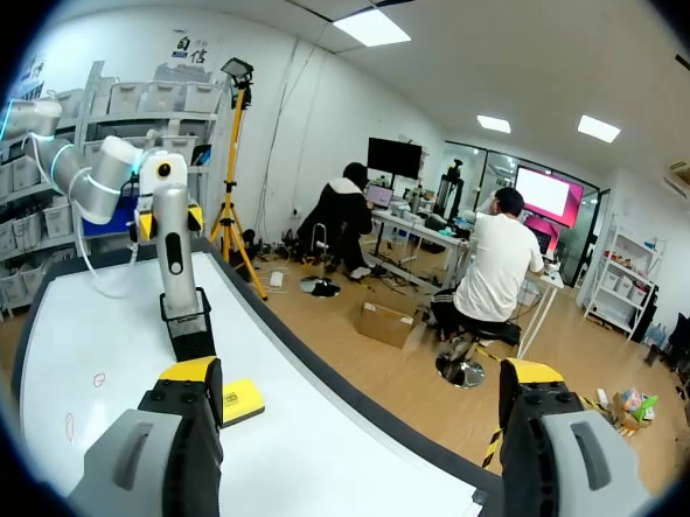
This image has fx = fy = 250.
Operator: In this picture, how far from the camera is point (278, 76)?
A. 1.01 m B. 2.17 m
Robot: B. 2.17 m
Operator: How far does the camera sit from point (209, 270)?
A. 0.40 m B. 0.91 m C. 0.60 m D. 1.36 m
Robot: C. 0.60 m
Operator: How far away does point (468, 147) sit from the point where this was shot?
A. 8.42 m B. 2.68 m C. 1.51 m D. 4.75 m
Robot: D. 4.75 m
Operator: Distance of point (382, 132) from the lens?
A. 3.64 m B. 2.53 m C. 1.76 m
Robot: A. 3.64 m
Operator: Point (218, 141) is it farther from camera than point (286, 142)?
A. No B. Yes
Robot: A. No
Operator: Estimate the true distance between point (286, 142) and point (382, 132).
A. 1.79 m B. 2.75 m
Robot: A. 1.79 m
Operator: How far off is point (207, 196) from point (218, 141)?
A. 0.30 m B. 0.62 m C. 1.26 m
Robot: B. 0.62 m
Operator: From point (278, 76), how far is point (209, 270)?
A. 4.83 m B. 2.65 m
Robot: B. 2.65 m
